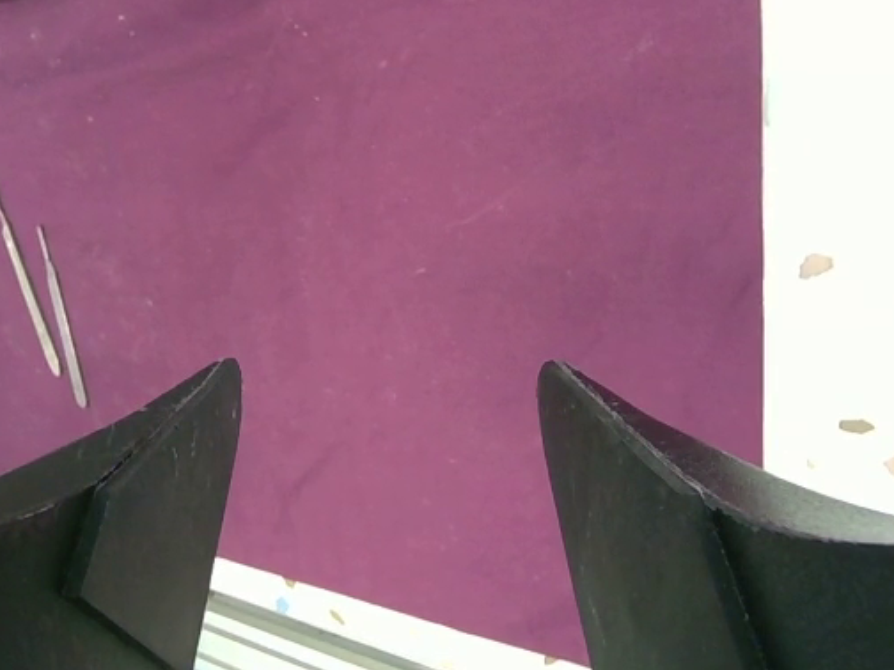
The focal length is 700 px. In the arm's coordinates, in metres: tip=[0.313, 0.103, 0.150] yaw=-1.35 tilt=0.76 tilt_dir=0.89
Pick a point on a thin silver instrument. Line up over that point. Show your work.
Thin silver instrument: pixel (9, 236)
Spot straight below the gripper: (577, 245)
Gap right in the image ≈ -0.368 m
Gap up in the image ≈ -0.037 m
Image right, in the arm's axes = (cos(yaw), sin(yaw)) = (cos(-1.35), sin(-1.35)) = (0.219, -0.976)
Image up, in the arm's axes = (-sin(yaw), cos(yaw)) = (0.976, 0.219)
Move = gap right × image right + gap up × image up = -0.368 × (0.219, -0.976) + (-0.037) × (0.976, 0.219) = (-0.117, 0.351) m
Target = tip + move = (0.313, 0.103) + (-0.117, 0.351) = (0.196, 0.454) m
Length of the move = √((-0.117)² + 0.351²) = 0.370 m
Lined up to begin with (within 0.02 m)? 0.370 ≥ 0.02, so no
